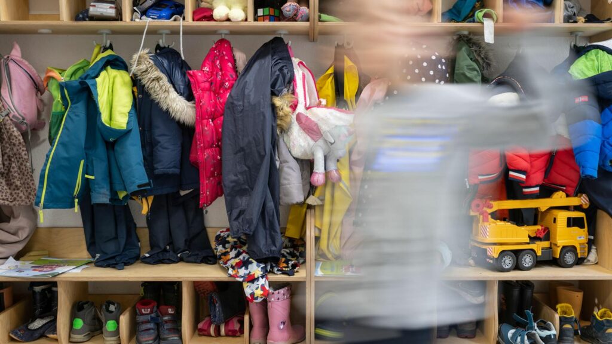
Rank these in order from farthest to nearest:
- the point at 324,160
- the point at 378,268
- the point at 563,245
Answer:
the point at 563,245 > the point at 324,160 > the point at 378,268

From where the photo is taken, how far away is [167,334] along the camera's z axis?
2.07 m

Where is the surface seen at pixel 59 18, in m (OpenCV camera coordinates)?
(-1.19, -0.74, 2.28)

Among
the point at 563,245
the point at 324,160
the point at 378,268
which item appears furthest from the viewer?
the point at 563,245

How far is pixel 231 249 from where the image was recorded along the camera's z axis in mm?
2137

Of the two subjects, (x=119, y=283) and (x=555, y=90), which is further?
(x=119, y=283)

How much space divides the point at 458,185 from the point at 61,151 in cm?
170

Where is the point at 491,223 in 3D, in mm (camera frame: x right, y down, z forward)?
(811, 226, 2059)

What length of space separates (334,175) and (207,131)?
2.30ft

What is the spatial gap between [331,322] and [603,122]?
1.57 metres

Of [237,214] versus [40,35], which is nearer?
[237,214]

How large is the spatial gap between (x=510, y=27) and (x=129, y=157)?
1.59 meters

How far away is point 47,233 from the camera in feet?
7.73

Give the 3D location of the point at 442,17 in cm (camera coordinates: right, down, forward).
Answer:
(63, -71, 218)

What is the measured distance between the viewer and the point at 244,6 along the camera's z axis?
2.06m

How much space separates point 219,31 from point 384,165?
1627mm

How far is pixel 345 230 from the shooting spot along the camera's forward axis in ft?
3.49

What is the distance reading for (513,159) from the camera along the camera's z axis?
1839mm

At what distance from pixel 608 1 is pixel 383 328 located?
7.05 feet

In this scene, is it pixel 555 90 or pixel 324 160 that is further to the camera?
pixel 324 160

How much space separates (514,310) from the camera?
216 centimetres

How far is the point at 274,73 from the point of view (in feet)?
6.57

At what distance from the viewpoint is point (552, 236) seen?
6.95ft
